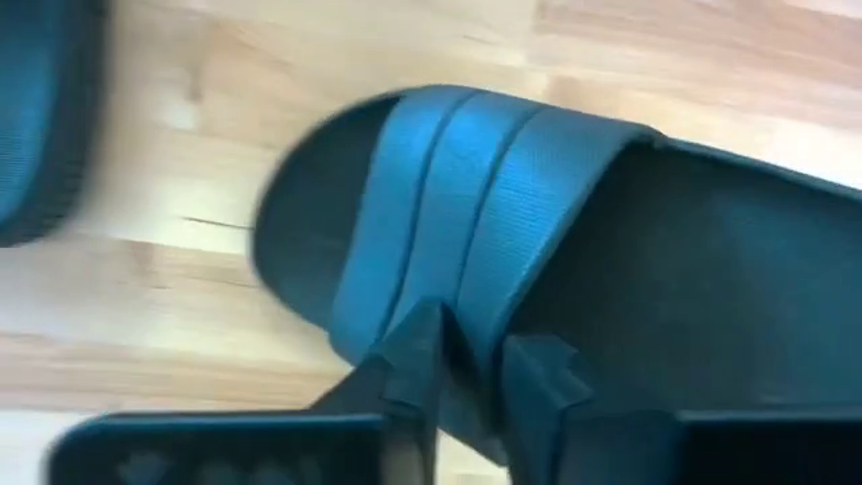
Work out how far left or right the black slide located at <51, 28> is from the claw. No need to be exact. 13 centimetres left
In the tool frame, what's the up-or-down component of the offset to the black slide located at <51, 28> from the tool axis? No need to be exact. 7 centimetres up
